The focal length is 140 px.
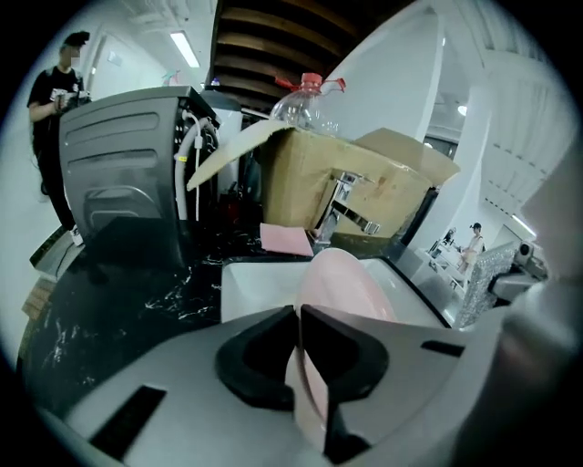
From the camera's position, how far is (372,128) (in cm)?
76.7

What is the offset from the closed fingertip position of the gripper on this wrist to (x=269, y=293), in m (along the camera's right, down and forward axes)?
(-0.047, 0.037, 0.097)

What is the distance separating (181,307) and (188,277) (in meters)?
0.046

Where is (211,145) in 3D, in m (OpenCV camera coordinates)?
(-0.393, -0.437, 0.534)

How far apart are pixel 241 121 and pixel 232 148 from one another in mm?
888

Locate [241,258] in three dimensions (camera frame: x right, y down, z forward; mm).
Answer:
(-87, 38, 222)

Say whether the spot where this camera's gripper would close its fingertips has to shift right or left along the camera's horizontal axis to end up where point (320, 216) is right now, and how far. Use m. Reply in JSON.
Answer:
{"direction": "right", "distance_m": 0.057}

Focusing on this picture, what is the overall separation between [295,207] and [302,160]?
11.4 cm

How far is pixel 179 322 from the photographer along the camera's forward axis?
0.348ft

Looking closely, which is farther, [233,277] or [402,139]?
[402,139]

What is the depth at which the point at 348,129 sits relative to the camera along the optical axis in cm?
97.3

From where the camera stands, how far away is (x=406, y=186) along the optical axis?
0.353 m

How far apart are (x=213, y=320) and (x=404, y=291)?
40.1 cm

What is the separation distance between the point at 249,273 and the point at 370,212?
387 millimetres

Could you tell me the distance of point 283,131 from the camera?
0.824ft

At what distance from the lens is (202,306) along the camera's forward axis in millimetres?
131

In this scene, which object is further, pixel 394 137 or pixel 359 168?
pixel 394 137

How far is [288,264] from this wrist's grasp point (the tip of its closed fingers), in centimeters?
15.4

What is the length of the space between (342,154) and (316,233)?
0.627 feet

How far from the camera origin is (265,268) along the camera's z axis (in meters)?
0.239

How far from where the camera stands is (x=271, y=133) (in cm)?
21.8

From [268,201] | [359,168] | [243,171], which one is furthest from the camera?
[243,171]

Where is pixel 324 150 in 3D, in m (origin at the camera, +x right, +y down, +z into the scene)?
(0.063, -0.175, 0.250)

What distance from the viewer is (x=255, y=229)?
30.0cm

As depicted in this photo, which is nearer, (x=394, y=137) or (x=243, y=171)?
(x=394, y=137)

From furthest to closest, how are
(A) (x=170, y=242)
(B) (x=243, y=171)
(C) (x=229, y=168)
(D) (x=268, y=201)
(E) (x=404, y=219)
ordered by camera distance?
(B) (x=243, y=171) > (C) (x=229, y=168) > (E) (x=404, y=219) > (D) (x=268, y=201) > (A) (x=170, y=242)

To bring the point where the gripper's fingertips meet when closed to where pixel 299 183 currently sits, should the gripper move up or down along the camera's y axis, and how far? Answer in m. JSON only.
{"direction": "up", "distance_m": 0.169}
